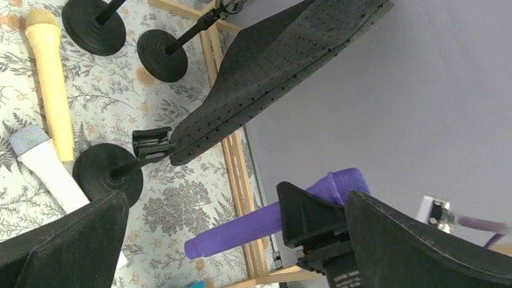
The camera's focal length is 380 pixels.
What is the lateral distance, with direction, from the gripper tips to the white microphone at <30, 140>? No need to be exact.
left by 28 centimeters
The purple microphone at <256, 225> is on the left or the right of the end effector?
right
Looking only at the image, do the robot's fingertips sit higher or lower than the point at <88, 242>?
higher
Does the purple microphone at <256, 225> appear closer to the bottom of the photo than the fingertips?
yes
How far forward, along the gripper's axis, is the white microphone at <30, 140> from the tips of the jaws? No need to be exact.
23 centimeters
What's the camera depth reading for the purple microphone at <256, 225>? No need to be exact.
43 centimeters
